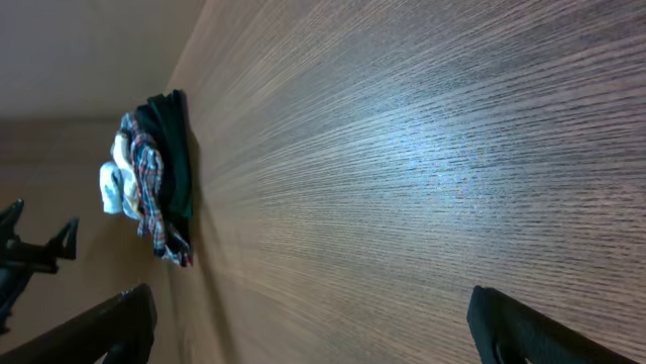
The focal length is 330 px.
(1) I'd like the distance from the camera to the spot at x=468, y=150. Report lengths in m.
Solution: ~0.153 m
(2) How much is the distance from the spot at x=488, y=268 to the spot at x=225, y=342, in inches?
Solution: ~19.3 in
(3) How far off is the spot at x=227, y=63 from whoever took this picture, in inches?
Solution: ~15.6 in
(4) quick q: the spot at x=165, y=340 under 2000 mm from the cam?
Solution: Yep
